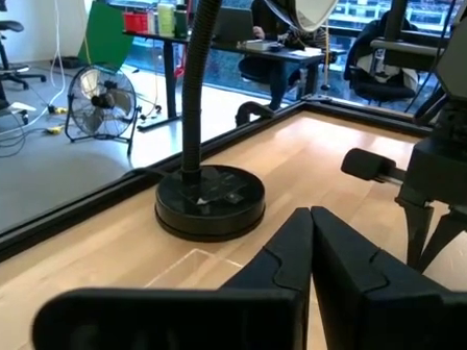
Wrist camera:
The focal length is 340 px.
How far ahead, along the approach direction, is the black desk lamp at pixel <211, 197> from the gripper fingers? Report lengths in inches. 9.3 inches forward.
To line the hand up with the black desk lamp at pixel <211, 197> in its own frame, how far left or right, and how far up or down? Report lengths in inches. The gripper should go 3.1 inches to the left and 4.0 inches down.
